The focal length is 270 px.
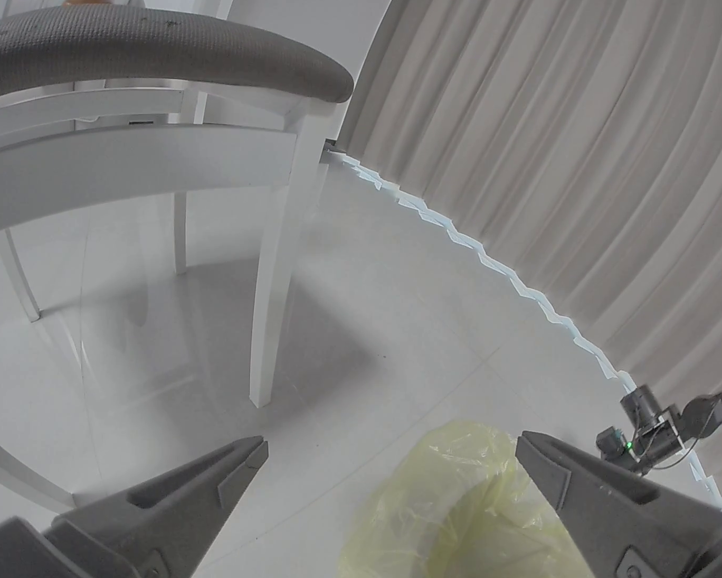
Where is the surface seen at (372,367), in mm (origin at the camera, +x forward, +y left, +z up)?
(552, -24, -162)

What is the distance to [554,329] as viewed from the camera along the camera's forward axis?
1.010 metres

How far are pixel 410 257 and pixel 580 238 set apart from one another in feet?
2.570

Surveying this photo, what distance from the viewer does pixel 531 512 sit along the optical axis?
18.5cm

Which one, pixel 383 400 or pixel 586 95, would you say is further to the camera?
pixel 586 95

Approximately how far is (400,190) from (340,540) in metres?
1.627

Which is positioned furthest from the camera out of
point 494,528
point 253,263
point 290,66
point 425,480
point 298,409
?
point 253,263

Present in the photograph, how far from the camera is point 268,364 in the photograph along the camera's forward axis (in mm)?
348

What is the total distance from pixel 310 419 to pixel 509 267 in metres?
1.227

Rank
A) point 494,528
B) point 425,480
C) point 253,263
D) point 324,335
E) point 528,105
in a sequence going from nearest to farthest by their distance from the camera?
point 425,480, point 494,528, point 324,335, point 253,263, point 528,105

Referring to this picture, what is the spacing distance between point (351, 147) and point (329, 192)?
0.816m

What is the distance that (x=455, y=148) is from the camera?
130.4 centimetres

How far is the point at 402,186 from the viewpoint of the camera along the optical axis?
1.575 m

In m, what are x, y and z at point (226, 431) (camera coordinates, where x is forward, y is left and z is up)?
(0.359, 0.206, -0.209)

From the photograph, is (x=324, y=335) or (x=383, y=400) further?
(x=324, y=335)

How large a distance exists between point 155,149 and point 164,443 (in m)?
0.386

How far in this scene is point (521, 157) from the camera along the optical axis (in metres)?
1.107

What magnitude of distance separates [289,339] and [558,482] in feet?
1.726

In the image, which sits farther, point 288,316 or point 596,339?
point 596,339

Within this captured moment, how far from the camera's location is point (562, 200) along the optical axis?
102.0 cm

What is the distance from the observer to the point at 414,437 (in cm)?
44.9

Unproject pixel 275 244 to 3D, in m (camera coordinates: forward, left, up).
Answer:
(0.242, 0.077, 0.040)

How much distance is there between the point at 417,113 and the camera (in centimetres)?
142.1
